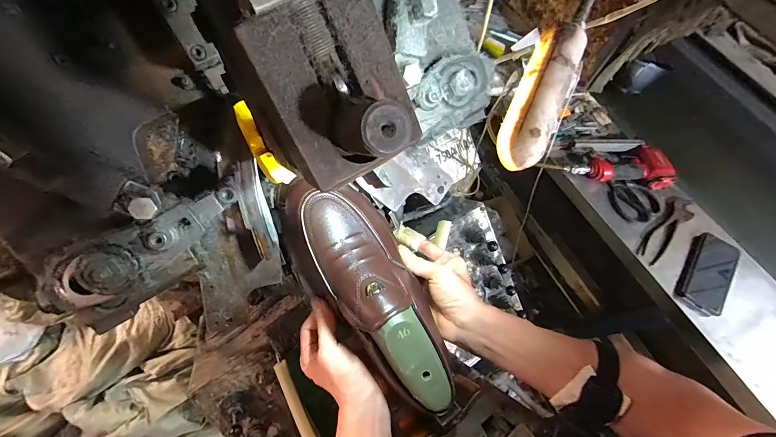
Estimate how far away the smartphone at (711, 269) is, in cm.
74.4
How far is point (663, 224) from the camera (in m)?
0.789
